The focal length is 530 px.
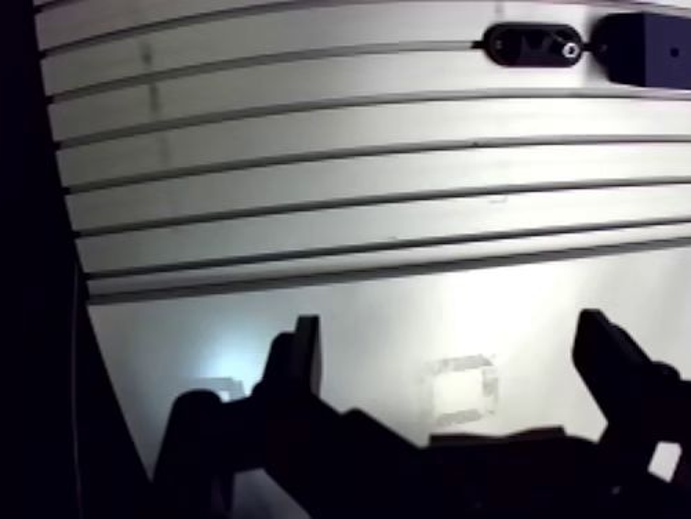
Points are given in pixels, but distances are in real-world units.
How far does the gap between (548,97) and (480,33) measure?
9.7cm

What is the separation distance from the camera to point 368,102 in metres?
0.498

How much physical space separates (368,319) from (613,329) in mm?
424

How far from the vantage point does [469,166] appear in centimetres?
51.9

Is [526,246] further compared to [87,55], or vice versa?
[526,246]

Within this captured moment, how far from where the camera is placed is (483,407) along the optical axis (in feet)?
2.025

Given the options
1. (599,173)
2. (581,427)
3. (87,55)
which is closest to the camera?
(87,55)

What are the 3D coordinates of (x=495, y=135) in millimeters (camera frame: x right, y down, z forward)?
(151, -125, 508)

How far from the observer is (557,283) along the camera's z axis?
22.04 inches

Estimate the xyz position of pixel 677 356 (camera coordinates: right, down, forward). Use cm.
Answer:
(45.5, 13.3, 61.4)

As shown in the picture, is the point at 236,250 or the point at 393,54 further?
the point at 236,250

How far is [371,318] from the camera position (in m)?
0.563

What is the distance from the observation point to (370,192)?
52.5cm

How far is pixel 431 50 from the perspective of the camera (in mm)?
479

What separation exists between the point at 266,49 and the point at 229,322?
284mm

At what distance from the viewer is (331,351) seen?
1.893 ft

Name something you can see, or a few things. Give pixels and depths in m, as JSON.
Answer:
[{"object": "blue block", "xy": [651, 47], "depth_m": 0.410}, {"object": "dark holder", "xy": [535, 44], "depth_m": 0.460}]

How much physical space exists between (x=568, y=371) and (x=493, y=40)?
402 millimetres
